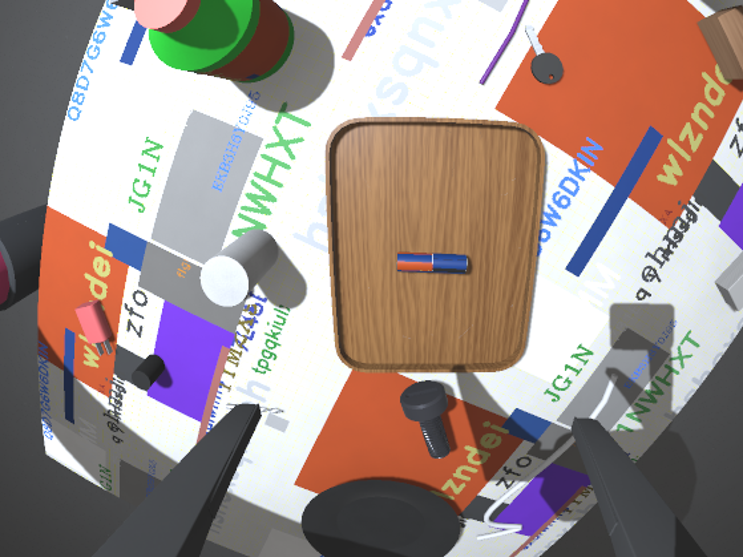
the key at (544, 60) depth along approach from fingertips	21.7 cm
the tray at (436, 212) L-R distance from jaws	0.9 cm right
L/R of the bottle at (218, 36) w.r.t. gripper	left
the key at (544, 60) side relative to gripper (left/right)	right
